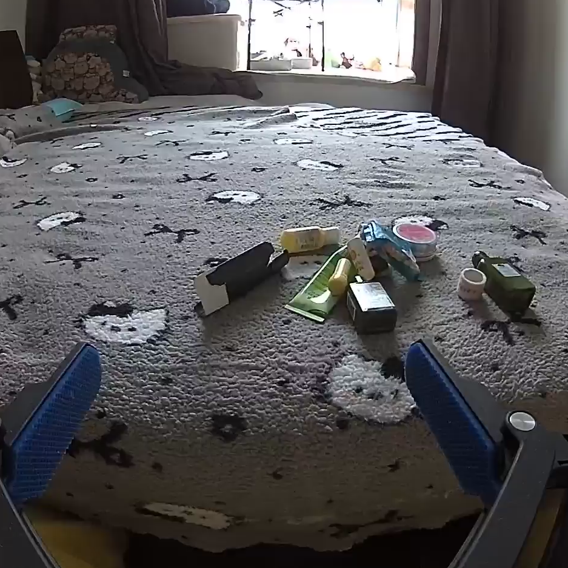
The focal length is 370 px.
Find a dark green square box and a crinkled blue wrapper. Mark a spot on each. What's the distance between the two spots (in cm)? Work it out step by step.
Dark green square box: pixel (371, 308), depth ≈ 35.0 cm
Crinkled blue wrapper: pixel (389, 249), depth ≈ 42.0 cm
Difference across the image ≈ 7.1 cm
Depth difference = 42.0 − 35.0 = 7.0 cm
Distance = √(difference across the image² + depth difference²) = √(7.1² + 7.0²) = 10.0 cm
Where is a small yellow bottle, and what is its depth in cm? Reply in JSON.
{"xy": [310, 238], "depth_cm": 48.6}
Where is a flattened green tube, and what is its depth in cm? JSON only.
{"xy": [316, 288], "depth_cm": 41.5}
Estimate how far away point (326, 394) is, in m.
0.295
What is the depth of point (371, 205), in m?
0.622
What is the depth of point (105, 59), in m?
1.583
